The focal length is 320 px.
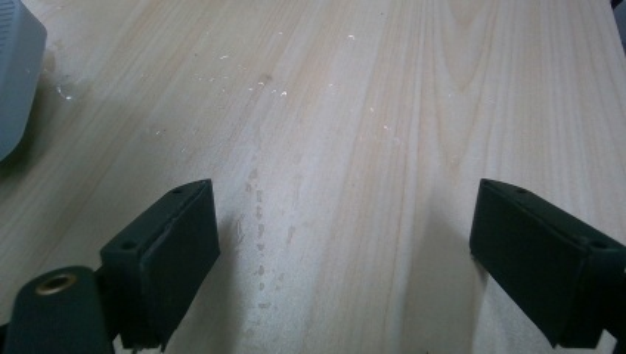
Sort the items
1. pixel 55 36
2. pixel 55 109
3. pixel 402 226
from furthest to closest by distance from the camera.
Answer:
pixel 55 36 > pixel 55 109 > pixel 402 226

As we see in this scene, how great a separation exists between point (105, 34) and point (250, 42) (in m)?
0.069

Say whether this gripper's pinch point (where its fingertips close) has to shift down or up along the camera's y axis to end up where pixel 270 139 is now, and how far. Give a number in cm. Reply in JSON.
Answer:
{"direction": "up", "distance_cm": 2.2}

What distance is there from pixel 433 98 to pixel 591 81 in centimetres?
7.1

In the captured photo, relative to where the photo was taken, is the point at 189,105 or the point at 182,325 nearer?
the point at 182,325

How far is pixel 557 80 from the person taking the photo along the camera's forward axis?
0.138m

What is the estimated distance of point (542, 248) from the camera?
0.215 feet

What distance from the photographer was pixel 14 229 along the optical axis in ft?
0.339

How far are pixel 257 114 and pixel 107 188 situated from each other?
0.197 feet

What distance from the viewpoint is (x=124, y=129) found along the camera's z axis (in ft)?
0.405

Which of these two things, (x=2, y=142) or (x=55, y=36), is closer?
(x=2, y=142)

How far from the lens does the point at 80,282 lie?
5.5cm

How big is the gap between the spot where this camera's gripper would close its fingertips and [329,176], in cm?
0.9

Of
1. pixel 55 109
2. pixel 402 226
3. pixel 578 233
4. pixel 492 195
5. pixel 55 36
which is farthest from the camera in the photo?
pixel 55 36

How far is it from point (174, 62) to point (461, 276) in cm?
14.1

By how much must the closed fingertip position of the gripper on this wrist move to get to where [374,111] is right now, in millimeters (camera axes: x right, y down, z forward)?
(15, -34, 15)

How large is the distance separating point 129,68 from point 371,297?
136 millimetres

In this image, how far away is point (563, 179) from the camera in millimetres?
115

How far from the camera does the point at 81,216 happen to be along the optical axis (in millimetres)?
106

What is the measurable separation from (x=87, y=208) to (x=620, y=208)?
0.181 meters

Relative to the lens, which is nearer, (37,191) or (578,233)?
(578,233)

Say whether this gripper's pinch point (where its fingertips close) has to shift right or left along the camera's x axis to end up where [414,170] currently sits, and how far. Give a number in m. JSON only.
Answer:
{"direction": "right", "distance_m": 0.027}

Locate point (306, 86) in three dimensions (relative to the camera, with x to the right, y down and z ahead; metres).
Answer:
(-0.003, -0.038, 0.135)

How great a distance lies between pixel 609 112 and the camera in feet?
0.424

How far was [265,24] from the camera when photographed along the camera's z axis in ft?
0.506

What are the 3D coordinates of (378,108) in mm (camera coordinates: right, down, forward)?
(26, -28, 130)

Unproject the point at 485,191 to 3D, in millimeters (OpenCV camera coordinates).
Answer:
(45, 4, 83)
